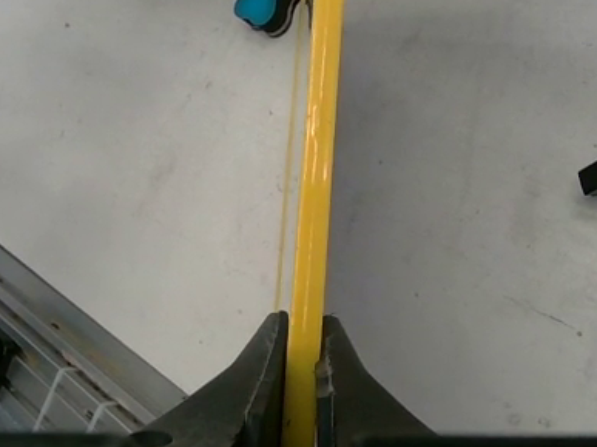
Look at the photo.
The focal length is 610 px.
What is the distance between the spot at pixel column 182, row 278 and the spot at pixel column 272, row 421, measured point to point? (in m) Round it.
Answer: 0.35 m
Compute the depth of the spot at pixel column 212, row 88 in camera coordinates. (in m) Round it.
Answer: 0.47 m
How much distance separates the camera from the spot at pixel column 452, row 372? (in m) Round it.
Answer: 0.32 m
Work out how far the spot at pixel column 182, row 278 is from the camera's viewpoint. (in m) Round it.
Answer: 0.44 m
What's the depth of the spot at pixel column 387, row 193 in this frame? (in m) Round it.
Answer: 0.37 m
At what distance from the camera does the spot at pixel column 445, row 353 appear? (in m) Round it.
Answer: 0.33 m
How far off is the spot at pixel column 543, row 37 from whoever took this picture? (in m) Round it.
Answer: 0.34 m
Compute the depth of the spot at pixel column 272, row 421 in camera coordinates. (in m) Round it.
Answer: 0.10 m
